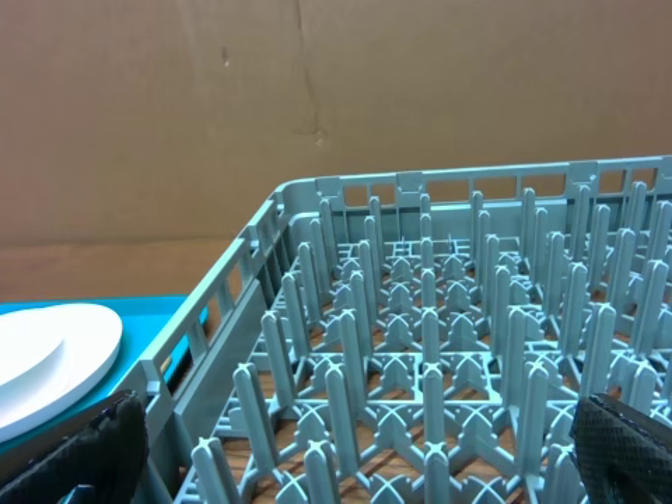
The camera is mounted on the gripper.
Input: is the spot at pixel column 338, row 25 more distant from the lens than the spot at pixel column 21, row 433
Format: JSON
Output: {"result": true}
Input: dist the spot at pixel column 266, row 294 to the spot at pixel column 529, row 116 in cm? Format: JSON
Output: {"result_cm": 36.8}
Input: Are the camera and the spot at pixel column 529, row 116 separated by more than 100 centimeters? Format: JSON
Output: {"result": false}
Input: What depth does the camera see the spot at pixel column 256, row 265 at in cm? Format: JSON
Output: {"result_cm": 41.6}
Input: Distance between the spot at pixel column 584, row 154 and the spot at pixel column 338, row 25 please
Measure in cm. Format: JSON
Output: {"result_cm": 33.1}
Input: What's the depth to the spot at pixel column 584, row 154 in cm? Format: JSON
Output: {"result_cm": 53.2}
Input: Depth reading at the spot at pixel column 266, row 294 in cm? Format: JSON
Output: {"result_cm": 43.4}
